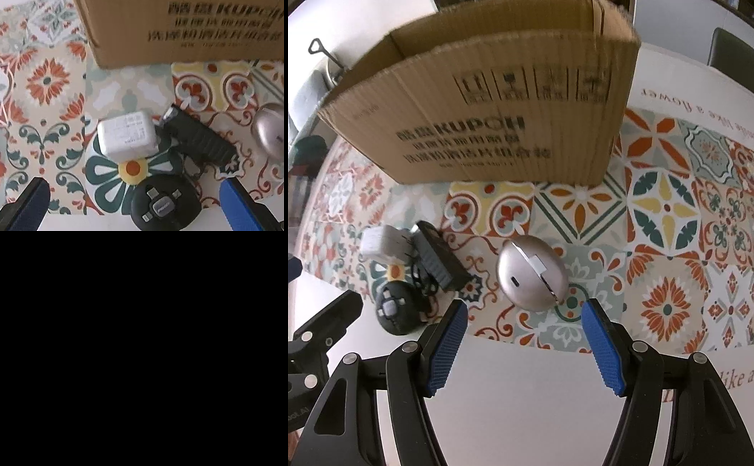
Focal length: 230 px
**Which is nearer in depth, pixel column 249, row 230 or the round black remote at column 163, row 208? Reply in plain English.**
Pixel column 249, row 230 is nearer.

**Which of pixel column 199, row 222 or pixel column 50, row 32 is the shorter distance from the camera? Reply in plain English.**
Pixel column 199, row 222 is closest.

**From this vantage point, how far off is the black ribbed adapter at column 199, row 138 (centimeters)? Reply in plain English.**
Depth: 18.7 cm.

**Which of the white charger at column 128, row 135 and pixel column 197, row 114 is at the front, depth-wise? Reply in plain English.**
the white charger at column 128, row 135

**Tell me which of pixel column 68, row 221 and pixel column 267, row 6 is more distant from the lens. Reply in plain English.**
I think pixel column 68, row 221.

**Say the depth of pixel column 138, row 96. Report lengths in centimeters. Reply in plain English.**
It's about 22.9 cm away.

